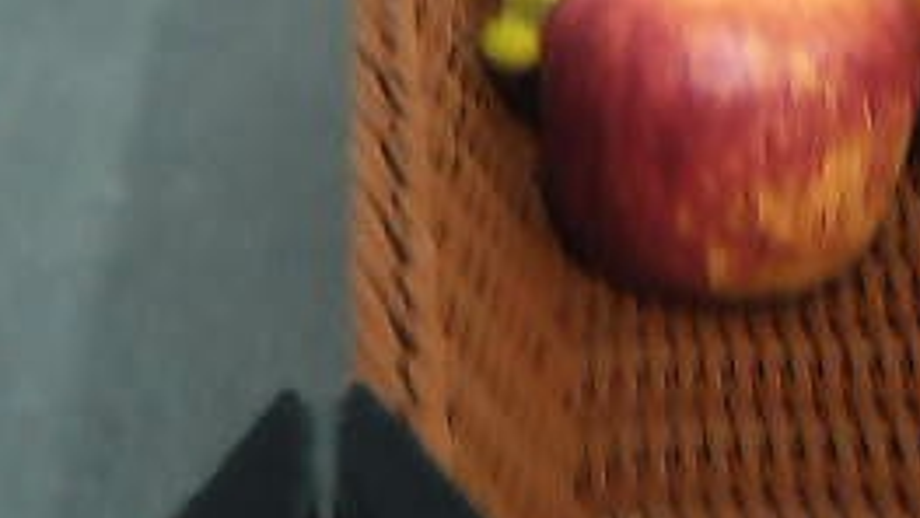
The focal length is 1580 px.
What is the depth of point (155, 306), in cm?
33.8
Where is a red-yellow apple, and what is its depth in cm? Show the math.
Location: (732, 68)
Endpoints: (543, 103), (914, 103)
Size in the image = 914 - 543 = 371 px
Real size: about 6.6 cm
Depth = focal length * real size / size in the image = 1580 * 6.6 / 371 = 28.1 cm
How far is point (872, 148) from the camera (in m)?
0.282
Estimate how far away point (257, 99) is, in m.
0.405
